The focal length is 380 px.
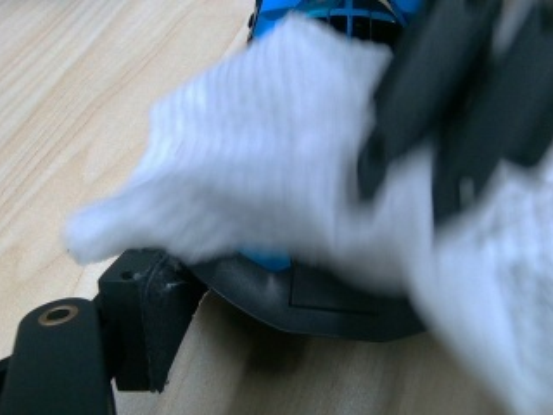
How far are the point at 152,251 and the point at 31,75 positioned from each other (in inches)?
5.39

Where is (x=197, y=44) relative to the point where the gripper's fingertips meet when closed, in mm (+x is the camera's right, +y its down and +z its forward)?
(-48, -77, 48)

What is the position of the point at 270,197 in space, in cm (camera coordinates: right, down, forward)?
(-0.1, -0.2, 5.9)

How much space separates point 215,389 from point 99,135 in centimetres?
9.9

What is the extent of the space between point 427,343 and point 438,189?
0.190 feet

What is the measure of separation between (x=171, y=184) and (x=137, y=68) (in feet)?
0.36

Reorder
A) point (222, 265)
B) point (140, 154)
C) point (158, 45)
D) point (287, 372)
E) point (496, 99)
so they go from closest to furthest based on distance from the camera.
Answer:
1. point (496, 99)
2. point (222, 265)
3. point (287, 372)
4. point (140, 154)
5. point (158, 45)

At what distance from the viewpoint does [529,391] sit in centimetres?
4.2

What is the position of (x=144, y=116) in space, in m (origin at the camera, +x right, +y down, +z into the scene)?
(-0.050, -0.034, 0.144)

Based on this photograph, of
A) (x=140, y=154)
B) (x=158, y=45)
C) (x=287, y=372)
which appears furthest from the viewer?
(x=158, y=45)

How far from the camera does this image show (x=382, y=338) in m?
0.07

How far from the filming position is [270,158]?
61mm

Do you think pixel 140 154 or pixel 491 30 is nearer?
pixel 491 30

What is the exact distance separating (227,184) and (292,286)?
2.3cm

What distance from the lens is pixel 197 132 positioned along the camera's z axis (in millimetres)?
72

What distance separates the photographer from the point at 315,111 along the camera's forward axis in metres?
0.07

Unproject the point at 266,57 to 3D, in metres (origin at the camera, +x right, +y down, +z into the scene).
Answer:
(-0.002, -0.027, 0.068)

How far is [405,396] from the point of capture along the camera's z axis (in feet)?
0.30

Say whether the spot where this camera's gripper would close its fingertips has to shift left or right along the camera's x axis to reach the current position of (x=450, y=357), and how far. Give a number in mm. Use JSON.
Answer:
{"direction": "right", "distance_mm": 30}

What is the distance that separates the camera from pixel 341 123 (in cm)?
6.5

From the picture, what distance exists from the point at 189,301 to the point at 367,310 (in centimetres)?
3.6

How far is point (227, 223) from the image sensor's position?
0.07 metres

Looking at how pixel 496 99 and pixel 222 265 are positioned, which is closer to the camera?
pixel 496 99

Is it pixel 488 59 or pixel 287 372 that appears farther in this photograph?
pixel 287 372

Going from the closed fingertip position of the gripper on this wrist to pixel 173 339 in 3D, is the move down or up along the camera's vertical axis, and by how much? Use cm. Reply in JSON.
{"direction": "down", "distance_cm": 1.8}

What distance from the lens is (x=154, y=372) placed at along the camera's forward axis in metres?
0.07

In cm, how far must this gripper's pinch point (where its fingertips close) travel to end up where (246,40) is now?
9.5
